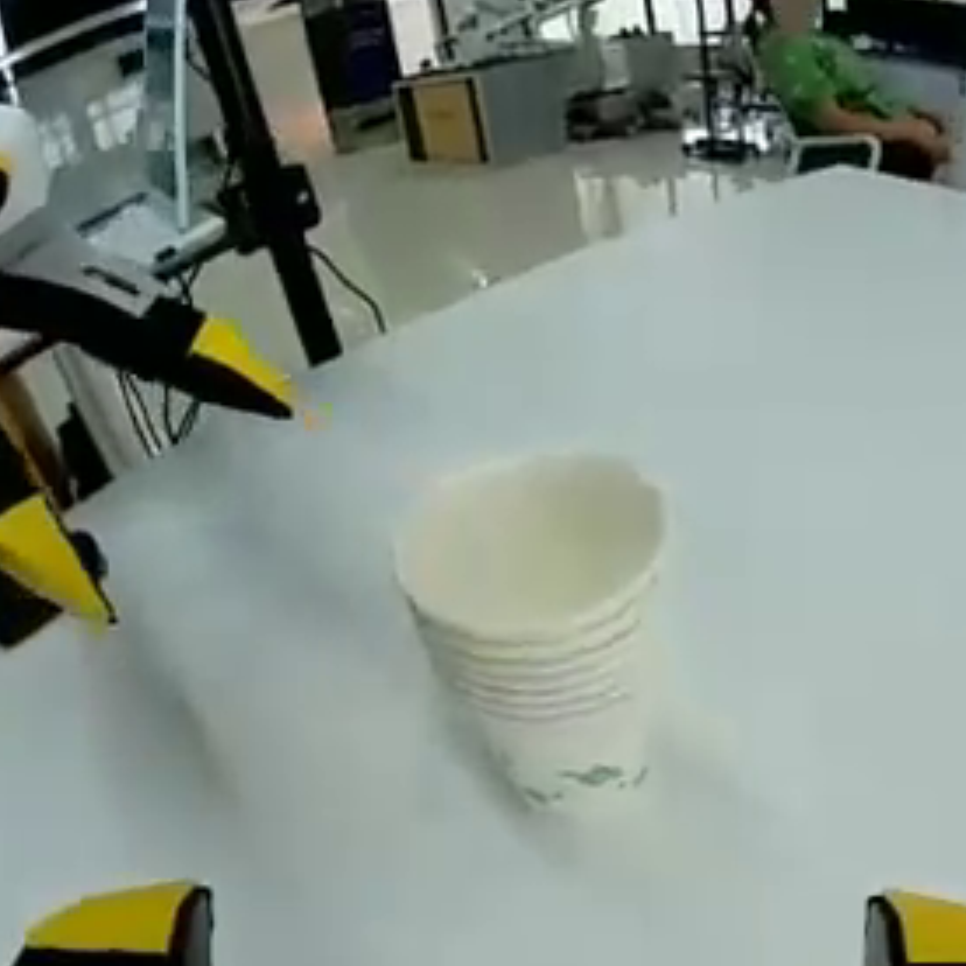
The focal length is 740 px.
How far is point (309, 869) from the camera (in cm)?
25.4
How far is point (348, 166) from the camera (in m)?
5.56
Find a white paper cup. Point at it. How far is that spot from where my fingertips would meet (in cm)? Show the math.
Where the fingertips would meet: at (596, 844), depth ≈ 12.8 cm
White paper cup: at (533, 554), depth ≈ 19.8 cm
Ahead = object depth - fingertip depth = 19.8 - 12.8 = 7.0 cm
Right of the fingertips ≈ -1.2 cm
Down from the fingertips ≈ -5.3 cm
Total distance = √(ahead² + right² + down²) = √(7.0² + (-1.2)² + (-5.3)²) = 8.9 cm
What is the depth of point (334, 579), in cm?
38.2
